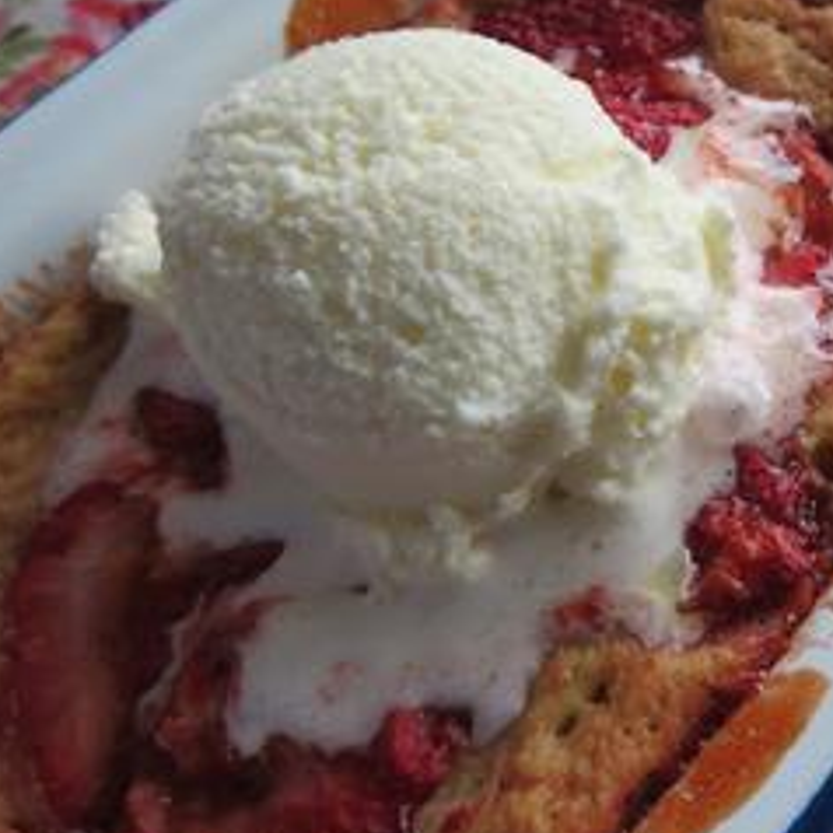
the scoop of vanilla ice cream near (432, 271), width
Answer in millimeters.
59 mm.
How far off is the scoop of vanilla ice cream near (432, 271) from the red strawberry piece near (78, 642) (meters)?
0.054 m.
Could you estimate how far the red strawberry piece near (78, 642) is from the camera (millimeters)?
246 mm.
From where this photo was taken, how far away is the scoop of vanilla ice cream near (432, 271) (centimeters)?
23.6 cm.
